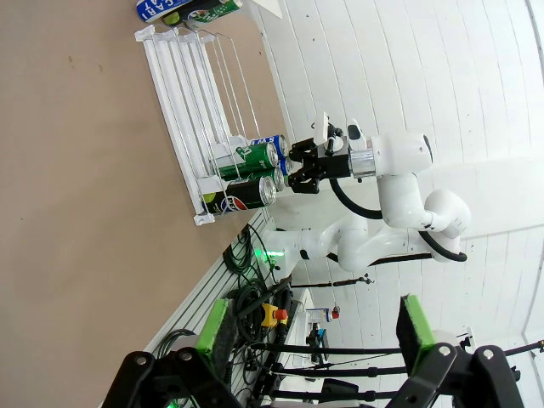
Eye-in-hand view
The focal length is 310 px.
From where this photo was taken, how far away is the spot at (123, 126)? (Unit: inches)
16.7

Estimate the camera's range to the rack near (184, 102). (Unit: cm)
56.5

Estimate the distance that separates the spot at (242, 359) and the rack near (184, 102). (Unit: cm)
77.1

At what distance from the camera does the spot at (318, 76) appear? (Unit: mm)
1859

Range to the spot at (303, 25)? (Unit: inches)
69.0

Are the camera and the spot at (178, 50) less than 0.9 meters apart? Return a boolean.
True

